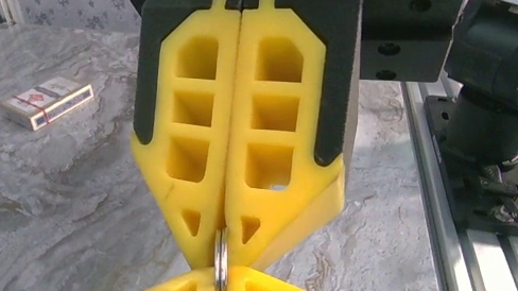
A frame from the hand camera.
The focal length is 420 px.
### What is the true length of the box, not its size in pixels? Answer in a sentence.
It comes to about 95 millimetres.

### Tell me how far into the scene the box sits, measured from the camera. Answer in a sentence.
It's about 464 millimetres away.

